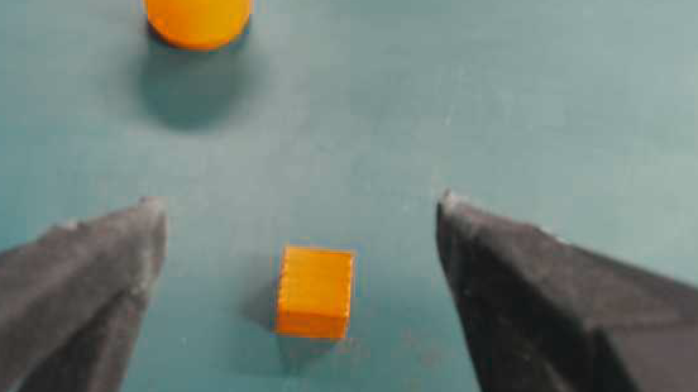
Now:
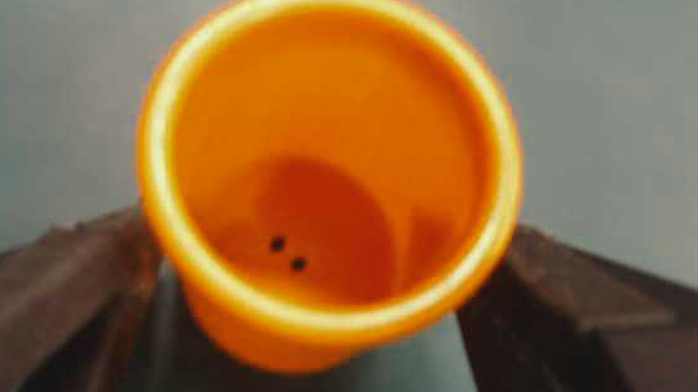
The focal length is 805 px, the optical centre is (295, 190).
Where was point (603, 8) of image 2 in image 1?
out of view
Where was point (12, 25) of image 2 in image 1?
out of view
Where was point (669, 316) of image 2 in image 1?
on the gripper
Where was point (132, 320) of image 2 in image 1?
on the gripper
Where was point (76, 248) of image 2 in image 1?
on the gripper
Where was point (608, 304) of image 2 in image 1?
on the gripper
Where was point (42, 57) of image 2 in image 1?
out of view
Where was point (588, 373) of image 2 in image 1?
on the gripper
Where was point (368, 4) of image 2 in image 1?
out of view
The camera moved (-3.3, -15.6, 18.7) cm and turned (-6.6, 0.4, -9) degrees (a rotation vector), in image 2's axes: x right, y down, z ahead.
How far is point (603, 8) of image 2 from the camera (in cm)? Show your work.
In image 1: out of view, so can't triangulate
Estimated depth ≈ 21.8 cm
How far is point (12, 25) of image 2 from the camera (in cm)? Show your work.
In image 1: out of view, so can't triangulate
Estimated depth ≈ 19.4 cm
